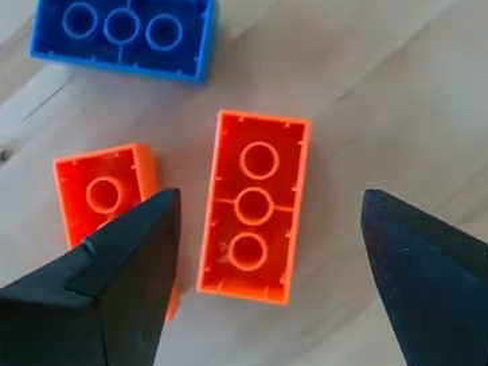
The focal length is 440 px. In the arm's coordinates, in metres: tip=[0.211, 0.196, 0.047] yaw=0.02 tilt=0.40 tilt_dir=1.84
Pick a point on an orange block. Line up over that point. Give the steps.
Orange block: pixel (261, 140)
Where the gripper would land: (282, 197)
Offset right in the picture ≈ -0.007 m
Offset up in the picture ≈ 0.019 m
Picture right, in the arm's axes = (cos(yaw), sin(yaw)) = (cos(0.02), sin(0.02)) = (1.000, 0.020)
Picture up, in the arm's axes = (-sin(yaw), cos(yaw)) = (-0.020, 1.000)
Move = offset right × picture right + offset up × picture up = -0.007 × (1.000, 0.020) + 0.019 × (-0.020, 1.000) = (-0.007, 0.019) m
Target = tip + move = (0.211, 0.196) + (-0.007, 0.019) = (0.204, 0.215) m
Length of the move = √((-0.007)² + 0.019²) = 0.02025 m
Lined up before moving (within 0.02 m)? 0.02025 ≥ 0.02, so no
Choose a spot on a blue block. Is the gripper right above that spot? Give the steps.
Blue block: pixel (116, 24)
Where the gripper would land: (282, 197)
Offset right in the picture ≈ -0.060 m
Offset up in the picture ≈ 0.061 m
Picture right, in the arm's axes = (cos(yaw), sin(yaw)) = (cos(0.02), sin(0.02)) = (1.000, 0.020)
Picture up, in the arm's axes = (-sin(yaw), cos(yaw)) = (-0.020, 1.000)
Move = offset right × picture right + offset up × picture up = -0.060 × (1.000, 0.020) + 0.061 × (-0.020, 1.000) = (-0.061, 0.060) m
Target = tip + move = (0.211, 0.196) + (-0.061, 0.060) = (0.150, 0.256) m
Length of the move = √((-0.061)² + 0.060²) = 0.086 m
Lined up (within 0.02 m)? 0.086 ≥ 0.02, so no
